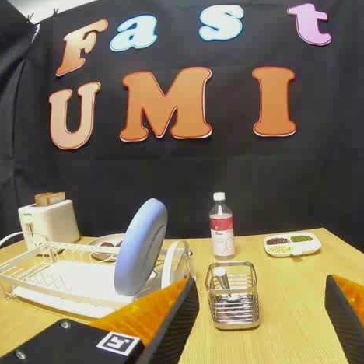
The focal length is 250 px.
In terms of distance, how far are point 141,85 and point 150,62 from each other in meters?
0.114

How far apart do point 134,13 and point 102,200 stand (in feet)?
3.064

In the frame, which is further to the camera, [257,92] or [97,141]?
[97,141]

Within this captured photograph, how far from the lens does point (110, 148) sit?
0.949 metres

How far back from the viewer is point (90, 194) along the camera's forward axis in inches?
39.08

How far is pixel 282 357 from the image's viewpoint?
8.45 inches

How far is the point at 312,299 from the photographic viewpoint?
0.335m

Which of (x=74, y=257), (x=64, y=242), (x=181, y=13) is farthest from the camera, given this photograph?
(x=181, y=13)

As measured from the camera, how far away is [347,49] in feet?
2.259

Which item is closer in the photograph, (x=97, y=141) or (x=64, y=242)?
(x=64, y=242)

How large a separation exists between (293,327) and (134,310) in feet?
0.920

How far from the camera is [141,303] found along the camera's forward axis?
0.119 meters

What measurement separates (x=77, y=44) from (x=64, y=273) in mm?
1084

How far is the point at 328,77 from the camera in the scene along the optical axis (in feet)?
2.398

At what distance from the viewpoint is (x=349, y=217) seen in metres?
0.741

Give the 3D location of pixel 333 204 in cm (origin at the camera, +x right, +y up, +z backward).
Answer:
(51.6, -9.3, -76.6)

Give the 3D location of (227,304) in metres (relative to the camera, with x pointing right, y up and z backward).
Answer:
(0.050, -0.193, -0.310)
